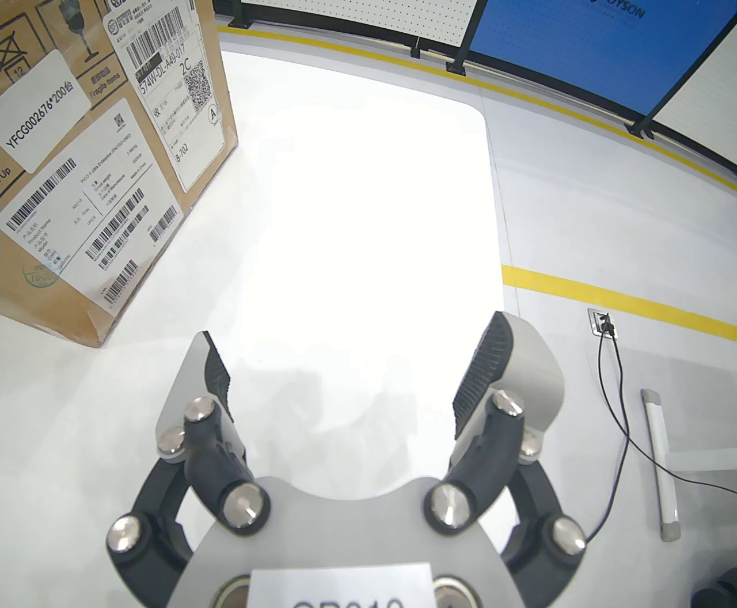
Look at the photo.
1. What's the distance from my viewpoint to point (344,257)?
approximately 244 mm
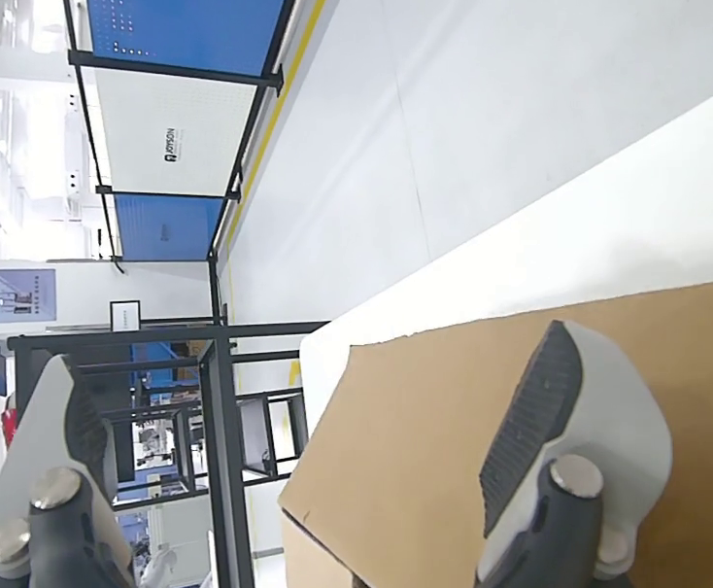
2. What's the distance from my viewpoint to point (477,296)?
approximately 367 mm
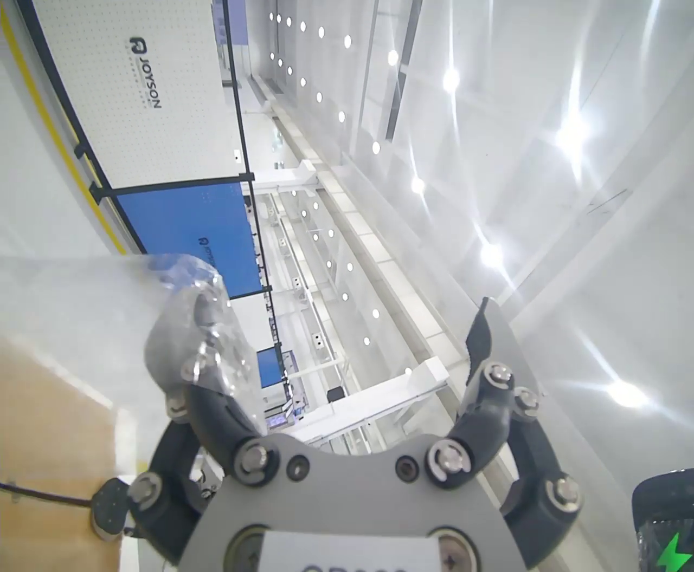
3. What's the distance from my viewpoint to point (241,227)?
approximately 2518 mm
